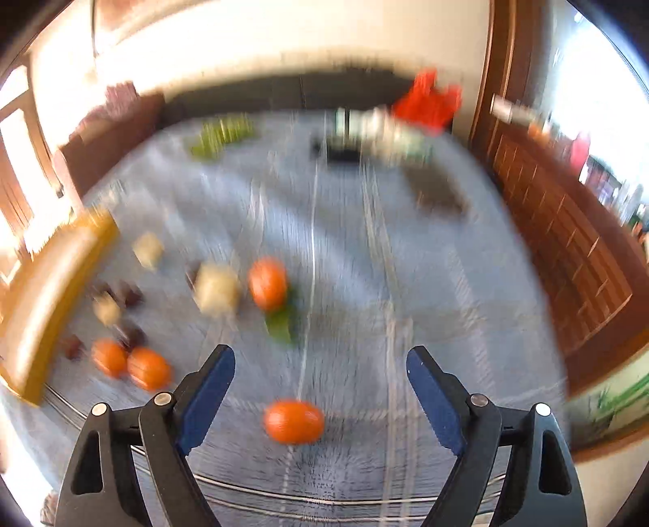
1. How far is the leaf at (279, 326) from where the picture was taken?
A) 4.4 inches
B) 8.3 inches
B
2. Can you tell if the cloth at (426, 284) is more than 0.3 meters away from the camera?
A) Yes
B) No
B
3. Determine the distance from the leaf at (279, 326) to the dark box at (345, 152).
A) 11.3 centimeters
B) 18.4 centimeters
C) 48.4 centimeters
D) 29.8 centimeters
D
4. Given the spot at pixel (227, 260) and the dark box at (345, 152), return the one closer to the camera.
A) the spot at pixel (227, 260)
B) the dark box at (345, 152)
A
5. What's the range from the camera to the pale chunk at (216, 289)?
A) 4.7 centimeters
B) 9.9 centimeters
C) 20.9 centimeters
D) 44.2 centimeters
C
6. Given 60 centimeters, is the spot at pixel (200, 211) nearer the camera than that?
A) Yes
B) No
A
